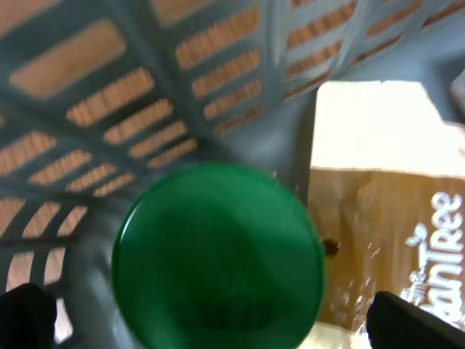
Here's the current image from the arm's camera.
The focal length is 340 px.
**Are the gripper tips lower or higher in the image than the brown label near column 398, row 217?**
Lower.

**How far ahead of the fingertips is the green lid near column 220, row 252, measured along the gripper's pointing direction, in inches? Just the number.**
0.5

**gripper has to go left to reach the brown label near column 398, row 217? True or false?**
False.

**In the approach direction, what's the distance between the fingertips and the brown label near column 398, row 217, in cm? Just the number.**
4.7

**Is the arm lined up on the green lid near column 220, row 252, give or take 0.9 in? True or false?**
True.

